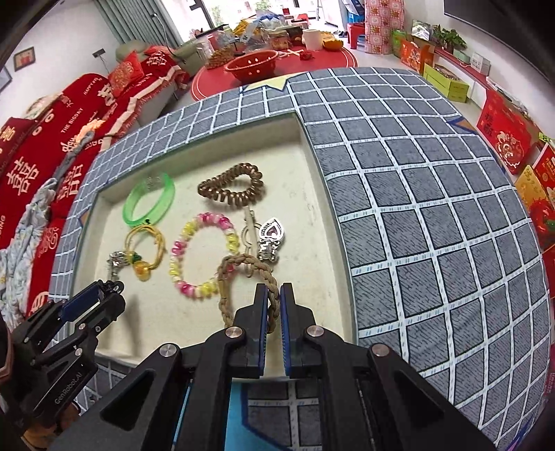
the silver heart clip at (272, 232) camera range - 16.2 centimetres
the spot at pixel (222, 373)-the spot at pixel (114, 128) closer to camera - The spot at pixel (222, 373)
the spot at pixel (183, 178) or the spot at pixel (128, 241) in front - The spot at pixel (128, 241)
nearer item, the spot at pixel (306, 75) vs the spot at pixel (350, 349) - The spot at pixel (350, 349)
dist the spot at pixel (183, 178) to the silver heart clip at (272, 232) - 13.5 centimetres
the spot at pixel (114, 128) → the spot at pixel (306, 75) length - 118.6 centimetres
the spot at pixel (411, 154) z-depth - 16.9 centimetres
